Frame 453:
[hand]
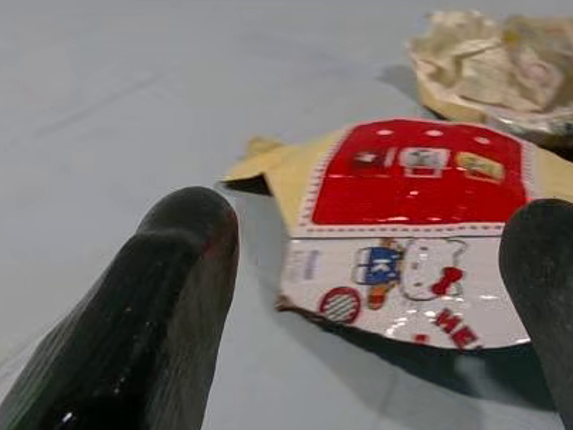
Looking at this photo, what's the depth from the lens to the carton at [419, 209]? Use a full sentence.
The camera sees the carton at [419, 209] at a depth of 20.7 cm.
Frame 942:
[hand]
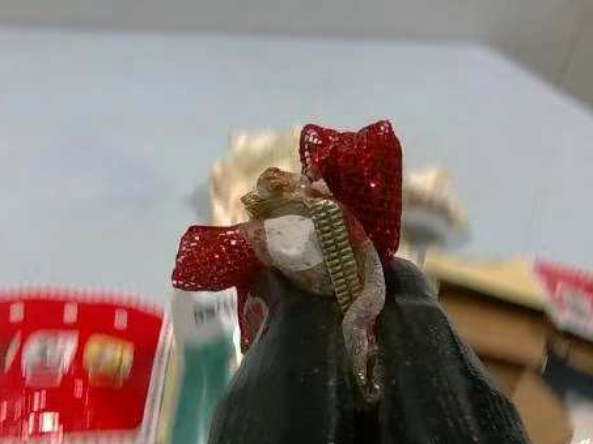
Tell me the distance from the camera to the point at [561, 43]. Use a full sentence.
From the lens, the point at [561, 43] is about 85.4 cm away.
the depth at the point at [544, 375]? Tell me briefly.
The point at [544, 375] is at a depth of 23.4 cm.
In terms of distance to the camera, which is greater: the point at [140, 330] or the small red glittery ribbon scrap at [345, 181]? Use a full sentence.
Depth comparison of the point at [140, 330] and the small red glittery ribbon scrap at [345, 181]: the farther is the point at [140, 330].
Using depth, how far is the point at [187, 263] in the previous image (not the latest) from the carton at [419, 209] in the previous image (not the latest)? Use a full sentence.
The distance from the point at [187, 263] in the previous image (not the latest) to the carton at [419, 209] in the previous image (not the latest) is 14.5 cm.
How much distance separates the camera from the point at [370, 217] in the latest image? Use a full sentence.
Judging by eye, the point at [370, 217] in the latest image is 8.3 cm from the camera.
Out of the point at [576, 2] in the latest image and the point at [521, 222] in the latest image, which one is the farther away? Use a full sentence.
Of the point at [576, 2] in the latest image and the point at [521, 222] in the latest image, the one with the larger depth is the point at [576, 2] in the latest image.
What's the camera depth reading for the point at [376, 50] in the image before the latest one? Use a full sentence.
The range from the camera to the point at [376, 50] in the image before the latest one is 43.4 cm.
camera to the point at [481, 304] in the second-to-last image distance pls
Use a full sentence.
The camera is separated from the point at [481, 304] in the second-to-last image by 17.3 cm.
